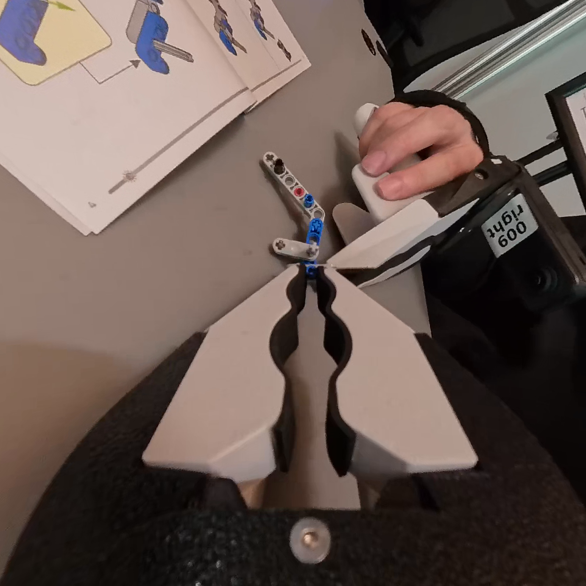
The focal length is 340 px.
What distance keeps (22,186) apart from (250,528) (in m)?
0.112

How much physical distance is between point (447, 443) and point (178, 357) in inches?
2.59

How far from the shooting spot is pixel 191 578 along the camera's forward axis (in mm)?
46

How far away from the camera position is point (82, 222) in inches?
4.46

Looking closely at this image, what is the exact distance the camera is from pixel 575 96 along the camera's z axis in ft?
1.854

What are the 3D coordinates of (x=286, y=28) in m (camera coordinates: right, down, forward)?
(-0.004, -0.207, 0.278)

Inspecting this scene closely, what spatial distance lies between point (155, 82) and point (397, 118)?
5.99 inches

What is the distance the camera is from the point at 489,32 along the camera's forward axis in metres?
0.910

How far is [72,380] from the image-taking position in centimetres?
9.8

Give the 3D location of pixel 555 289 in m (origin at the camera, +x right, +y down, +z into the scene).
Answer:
(0.175, -0.002, 0.215)

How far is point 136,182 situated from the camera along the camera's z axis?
0.124 metres

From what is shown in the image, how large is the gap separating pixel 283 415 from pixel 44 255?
8.5cm

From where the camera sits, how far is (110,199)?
11.9 centimetres

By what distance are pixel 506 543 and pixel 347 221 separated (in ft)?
0.653

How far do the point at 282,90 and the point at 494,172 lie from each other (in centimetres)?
15.0

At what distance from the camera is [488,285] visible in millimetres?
317

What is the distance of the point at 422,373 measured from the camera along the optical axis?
0.266 feet

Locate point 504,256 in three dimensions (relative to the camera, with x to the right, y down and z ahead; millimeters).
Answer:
(160, -27, 248)
